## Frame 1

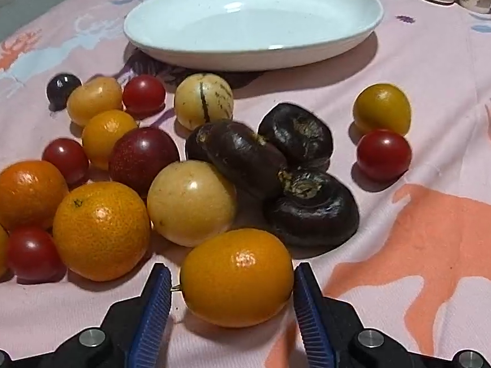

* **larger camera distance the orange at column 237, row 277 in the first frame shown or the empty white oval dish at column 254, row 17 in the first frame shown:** the empty white oval dish
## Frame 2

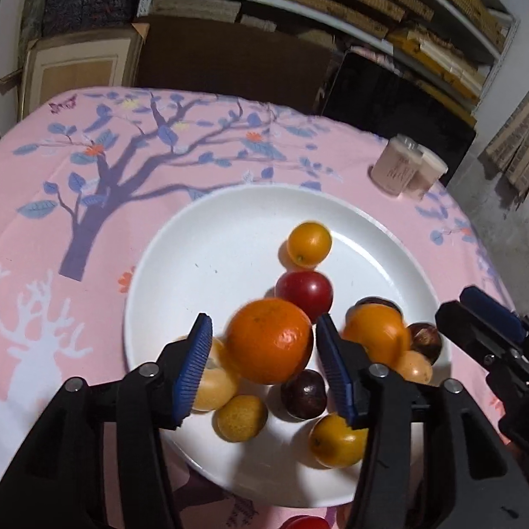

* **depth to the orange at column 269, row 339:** 107 millimetres
